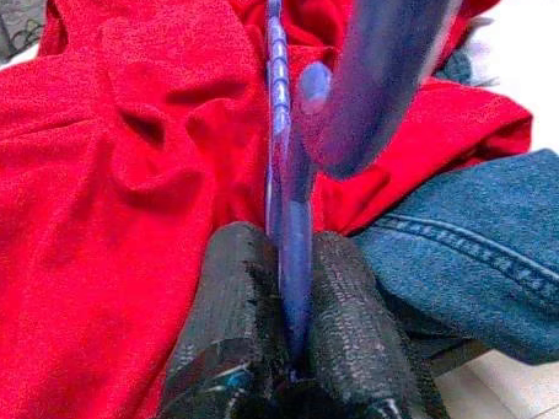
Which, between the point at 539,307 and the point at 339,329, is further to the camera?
the point at 539,307

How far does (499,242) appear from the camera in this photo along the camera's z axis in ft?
0.569

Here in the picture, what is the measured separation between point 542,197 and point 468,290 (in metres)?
0.043

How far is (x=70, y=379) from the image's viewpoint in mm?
148

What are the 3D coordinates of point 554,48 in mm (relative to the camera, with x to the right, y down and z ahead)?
(150, -88, 284)

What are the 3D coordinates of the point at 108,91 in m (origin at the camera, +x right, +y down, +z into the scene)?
(-0.082, -0.057, 0.234)

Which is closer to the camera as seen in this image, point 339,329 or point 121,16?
point 339,329

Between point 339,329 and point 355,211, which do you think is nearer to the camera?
point 339,329

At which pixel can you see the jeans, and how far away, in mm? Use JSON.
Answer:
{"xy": [490, 259], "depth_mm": 172}

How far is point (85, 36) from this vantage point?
0.320 metres

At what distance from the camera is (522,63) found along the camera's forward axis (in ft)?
0.916

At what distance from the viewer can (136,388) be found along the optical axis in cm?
14.7

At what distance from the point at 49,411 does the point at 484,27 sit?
12.24 inches

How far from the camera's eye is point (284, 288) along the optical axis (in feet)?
0.235

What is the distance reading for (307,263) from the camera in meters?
0.072

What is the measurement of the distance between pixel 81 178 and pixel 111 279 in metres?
0.043

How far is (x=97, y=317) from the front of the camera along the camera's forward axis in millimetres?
159
